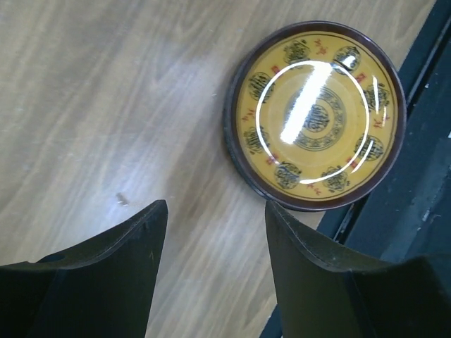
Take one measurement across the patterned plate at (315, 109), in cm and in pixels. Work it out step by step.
True span ~ 15.2 cm
Edges: (235, 76), (396, 156)
Apparent span = sqrt((396 - 235)**2 + (156 - 76)**2) = 180 px
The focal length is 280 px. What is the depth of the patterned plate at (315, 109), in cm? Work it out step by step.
Distance = focal length * true span / apparent span = 280 * 15.2 / 180 = 23.6 cm
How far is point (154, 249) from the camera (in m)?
0.125
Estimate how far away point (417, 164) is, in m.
0.264
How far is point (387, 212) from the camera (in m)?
0.263
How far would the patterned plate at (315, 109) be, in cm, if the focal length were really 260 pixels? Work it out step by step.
Distance = focal length * true span / apparent span = 260 * 15.2 / 180 = 22.0 cm
